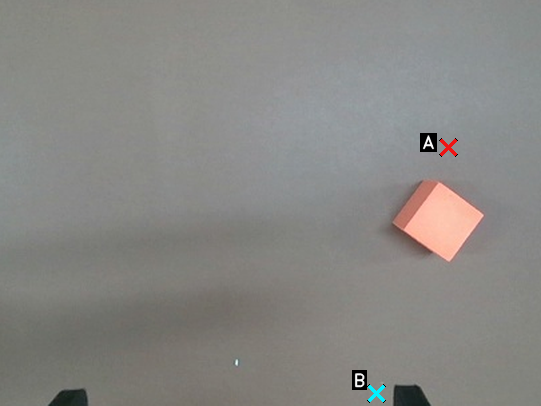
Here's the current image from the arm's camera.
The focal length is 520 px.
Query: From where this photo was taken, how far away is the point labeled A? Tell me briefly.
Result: Somewhere near 582 millimeters.
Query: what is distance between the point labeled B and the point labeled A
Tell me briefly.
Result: Roughly 299 millimeters in a straight line.
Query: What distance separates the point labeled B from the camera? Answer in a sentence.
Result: The point labeled B sits about 606 millimeters away.
